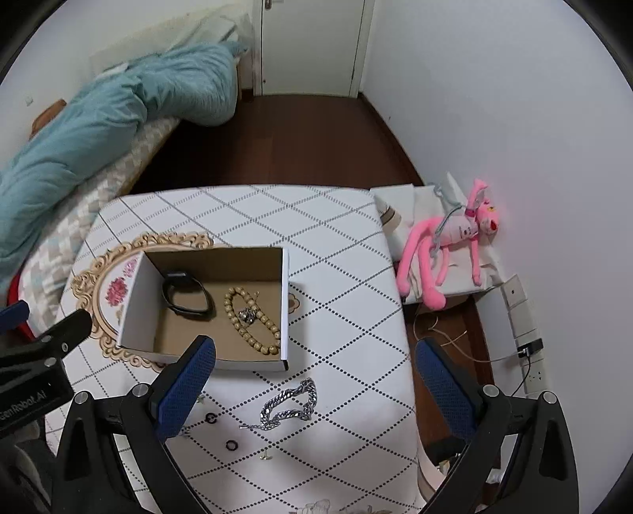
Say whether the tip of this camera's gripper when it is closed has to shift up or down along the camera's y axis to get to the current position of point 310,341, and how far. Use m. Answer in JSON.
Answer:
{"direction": "down", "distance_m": 0.047}

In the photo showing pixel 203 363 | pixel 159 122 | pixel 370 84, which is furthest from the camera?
pixel 370 84

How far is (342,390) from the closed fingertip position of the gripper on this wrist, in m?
0.156

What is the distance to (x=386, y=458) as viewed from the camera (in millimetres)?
204

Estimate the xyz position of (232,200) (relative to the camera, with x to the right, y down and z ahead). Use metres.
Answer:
(-0.139, -0.115, 0.383)

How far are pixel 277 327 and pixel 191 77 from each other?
1.085 m

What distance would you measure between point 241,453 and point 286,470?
2.04 inches

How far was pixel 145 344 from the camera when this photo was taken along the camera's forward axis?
22.8cm

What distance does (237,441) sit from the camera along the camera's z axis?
205 millimetres

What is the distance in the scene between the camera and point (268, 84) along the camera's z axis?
164.8 cm

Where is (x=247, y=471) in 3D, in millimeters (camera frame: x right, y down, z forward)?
(-72, 218, 188)

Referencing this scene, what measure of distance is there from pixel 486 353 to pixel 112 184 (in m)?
1.190

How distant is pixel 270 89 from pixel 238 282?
7.022ft

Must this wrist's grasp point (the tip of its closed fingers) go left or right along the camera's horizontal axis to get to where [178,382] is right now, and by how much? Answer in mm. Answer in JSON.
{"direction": "left", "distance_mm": 49}

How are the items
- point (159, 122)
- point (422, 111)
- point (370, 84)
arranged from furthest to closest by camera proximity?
point (370, 84)
point (422, 111)
point (159, 122)

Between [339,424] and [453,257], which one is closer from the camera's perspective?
[339,424]

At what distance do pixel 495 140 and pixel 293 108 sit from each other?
150.9 cm

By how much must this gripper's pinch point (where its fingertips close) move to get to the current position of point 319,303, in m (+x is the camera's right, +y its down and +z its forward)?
(0.004, 0.007, 0.171)

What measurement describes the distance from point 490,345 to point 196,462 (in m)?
0.839

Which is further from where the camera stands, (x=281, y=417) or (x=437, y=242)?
(x=437, y=242)

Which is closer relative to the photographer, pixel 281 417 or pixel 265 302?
pixel 281 417

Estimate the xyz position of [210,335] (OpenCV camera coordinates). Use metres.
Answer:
(-0.124, 0.080, 0.265)

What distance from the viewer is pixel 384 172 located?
1.194 meters

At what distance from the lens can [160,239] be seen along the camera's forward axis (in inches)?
13.08

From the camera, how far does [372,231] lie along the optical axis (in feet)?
1.204

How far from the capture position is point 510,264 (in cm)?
54.7

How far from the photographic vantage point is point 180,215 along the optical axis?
1.181ft
